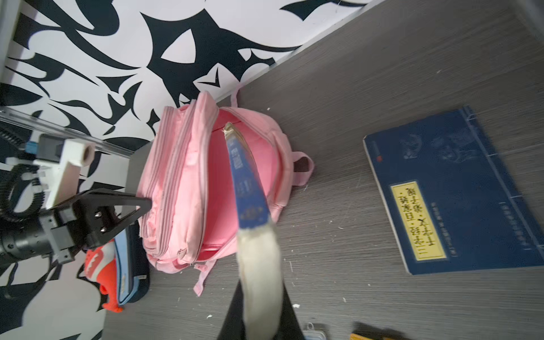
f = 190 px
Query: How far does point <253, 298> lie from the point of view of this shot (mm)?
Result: 60 millimetres.
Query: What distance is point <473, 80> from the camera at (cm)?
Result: 26.9 centimetres.
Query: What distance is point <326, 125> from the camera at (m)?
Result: 0.372 metres.
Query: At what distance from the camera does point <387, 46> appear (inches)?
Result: 13.6 inches.
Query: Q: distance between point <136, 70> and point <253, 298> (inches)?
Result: 25.5 inches.
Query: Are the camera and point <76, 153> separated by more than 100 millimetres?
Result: Yes.
